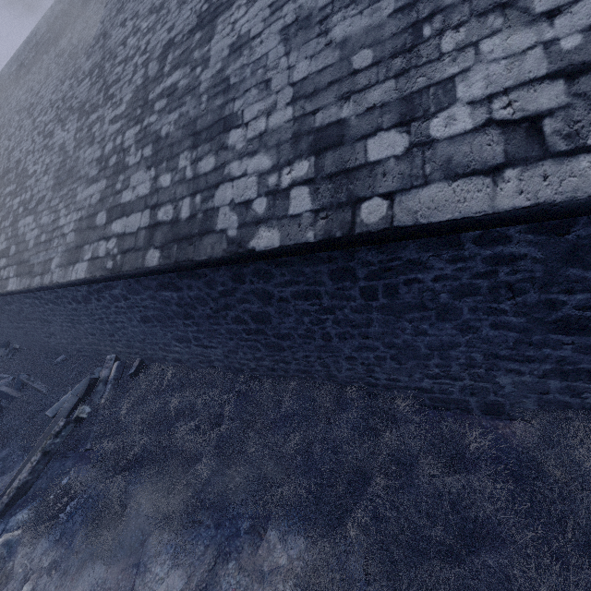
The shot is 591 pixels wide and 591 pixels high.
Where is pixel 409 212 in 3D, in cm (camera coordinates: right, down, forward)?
(93, -68, 241)

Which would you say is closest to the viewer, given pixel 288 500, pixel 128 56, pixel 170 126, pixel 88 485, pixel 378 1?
pixel 378 1

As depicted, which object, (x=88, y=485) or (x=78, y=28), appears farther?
(x=78, y=28)

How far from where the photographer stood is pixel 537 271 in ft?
7.97

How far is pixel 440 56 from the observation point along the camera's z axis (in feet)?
8.17

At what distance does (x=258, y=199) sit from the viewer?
335 centimetres

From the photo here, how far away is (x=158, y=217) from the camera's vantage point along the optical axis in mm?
4348

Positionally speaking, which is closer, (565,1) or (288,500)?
(565,1)

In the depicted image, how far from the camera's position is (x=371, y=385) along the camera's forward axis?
4270 millimetres

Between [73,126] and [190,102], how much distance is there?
477 centimetres

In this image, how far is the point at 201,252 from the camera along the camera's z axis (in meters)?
3.69

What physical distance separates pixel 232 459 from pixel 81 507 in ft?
9.26

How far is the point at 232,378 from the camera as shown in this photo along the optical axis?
5.52 m

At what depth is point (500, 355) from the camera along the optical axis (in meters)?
3.08

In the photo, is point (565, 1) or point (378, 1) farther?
point (378, 1)

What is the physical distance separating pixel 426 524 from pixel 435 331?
73.1 inches

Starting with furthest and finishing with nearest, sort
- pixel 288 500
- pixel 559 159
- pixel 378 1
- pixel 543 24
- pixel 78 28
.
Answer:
pixel 78 28 → pixel 288 500 → pixel 378 1 → pixel 543 24 → pixel 559 159

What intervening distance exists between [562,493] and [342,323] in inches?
104

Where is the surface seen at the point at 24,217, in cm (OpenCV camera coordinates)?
(-694, -200, 757)

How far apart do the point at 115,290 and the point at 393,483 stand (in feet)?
17.8

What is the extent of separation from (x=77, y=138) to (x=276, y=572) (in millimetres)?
8906

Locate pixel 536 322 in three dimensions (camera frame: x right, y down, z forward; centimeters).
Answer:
(221, 25, 271)

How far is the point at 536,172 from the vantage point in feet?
6.60
